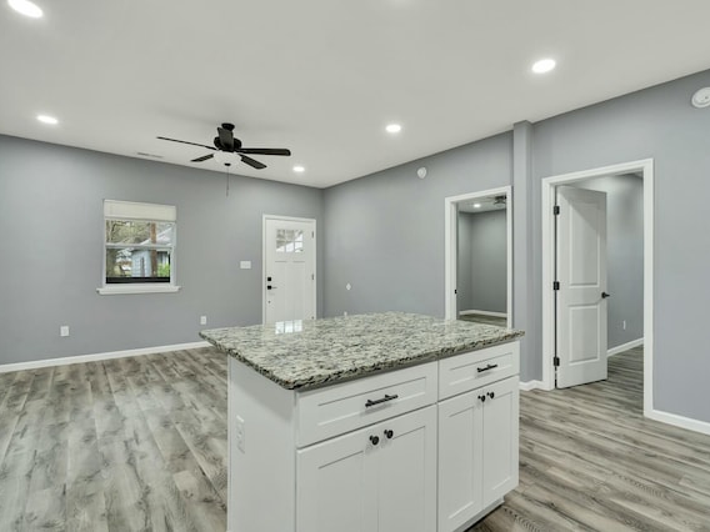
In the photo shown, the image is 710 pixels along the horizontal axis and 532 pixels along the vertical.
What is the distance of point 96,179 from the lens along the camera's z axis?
4.94 meters

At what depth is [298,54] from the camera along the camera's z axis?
8.61ft

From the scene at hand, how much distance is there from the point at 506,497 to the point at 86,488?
239cm

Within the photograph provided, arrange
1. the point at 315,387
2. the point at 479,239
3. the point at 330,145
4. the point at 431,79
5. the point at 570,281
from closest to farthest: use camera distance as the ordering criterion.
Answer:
the point at 315,387 → the point at 431,79 → the point at 570,281 → the point at 330,145 → the point at 479,239

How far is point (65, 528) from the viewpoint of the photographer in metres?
1.82

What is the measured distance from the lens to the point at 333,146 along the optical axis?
184 inches

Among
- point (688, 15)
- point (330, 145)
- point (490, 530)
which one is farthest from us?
point (330, 145)

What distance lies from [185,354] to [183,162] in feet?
9.18

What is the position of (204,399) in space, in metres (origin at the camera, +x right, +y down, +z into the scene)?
(-1.45, 1.28, 3.54)

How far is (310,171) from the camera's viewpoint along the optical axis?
5.90m

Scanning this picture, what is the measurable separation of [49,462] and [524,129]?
4.79 meters

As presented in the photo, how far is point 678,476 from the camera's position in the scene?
2.15m

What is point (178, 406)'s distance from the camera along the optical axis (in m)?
3.35

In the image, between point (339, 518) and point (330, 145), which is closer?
point (339, 518)

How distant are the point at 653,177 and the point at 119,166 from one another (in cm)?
612

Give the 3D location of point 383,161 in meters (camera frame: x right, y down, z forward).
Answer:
(0.42, -1.54, 5.35)

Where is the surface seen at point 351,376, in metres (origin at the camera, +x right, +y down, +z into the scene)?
(-0.01, 0.39, 1.28)

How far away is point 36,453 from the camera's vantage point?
2521mm

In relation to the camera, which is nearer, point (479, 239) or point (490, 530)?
point (490, 530)

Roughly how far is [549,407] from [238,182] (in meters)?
5.39

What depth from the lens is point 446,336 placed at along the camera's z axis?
1.80 meters

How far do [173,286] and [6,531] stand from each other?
3932 millimetres

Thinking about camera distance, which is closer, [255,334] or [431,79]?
[255,334]
